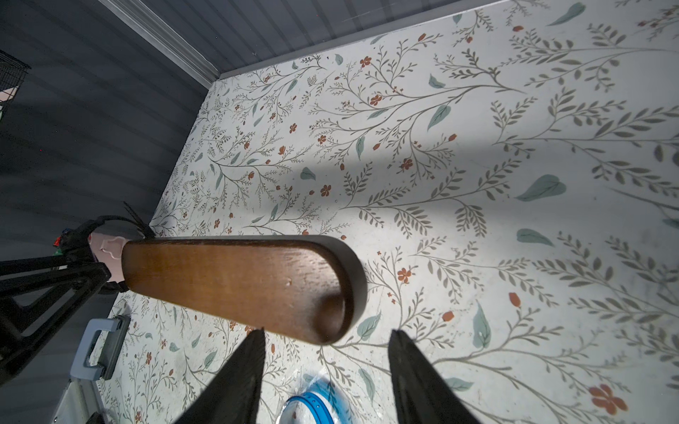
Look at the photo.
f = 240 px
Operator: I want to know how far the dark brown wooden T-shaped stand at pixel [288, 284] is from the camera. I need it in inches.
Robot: 4.4
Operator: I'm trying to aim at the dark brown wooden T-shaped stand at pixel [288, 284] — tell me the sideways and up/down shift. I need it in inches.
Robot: left: 0.8 and up: 0.3
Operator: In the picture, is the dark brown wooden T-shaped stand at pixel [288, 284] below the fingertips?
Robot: no
